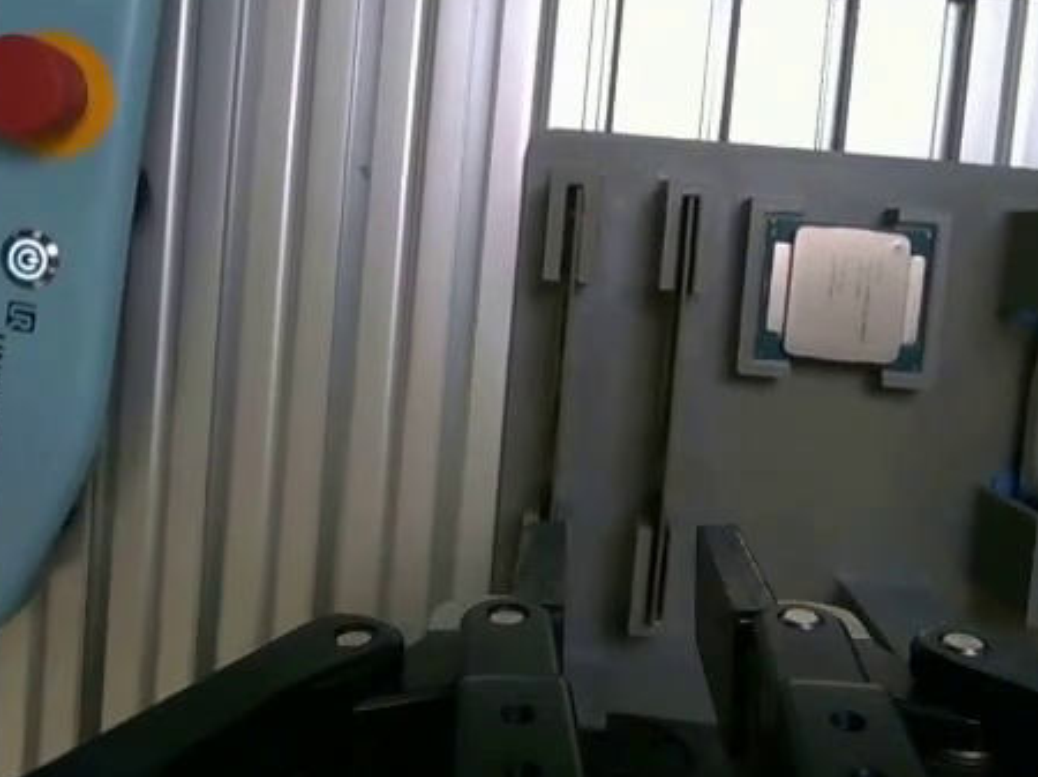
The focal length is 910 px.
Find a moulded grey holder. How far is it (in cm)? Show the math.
Location: (640, 436)
Edges: (507, 420), (1008, 462)
Size in pixels = sqrt((1008 - 507)^2 + (462 - 420)^2) = 503 px
Actual size ≈ 17.1 cm
Depth = focal length * actual size / size in pixels = 910 * 17.1 / 503 = 30.9 cm
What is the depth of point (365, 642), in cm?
10.2
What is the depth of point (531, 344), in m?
0.311
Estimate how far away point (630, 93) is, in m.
0.310
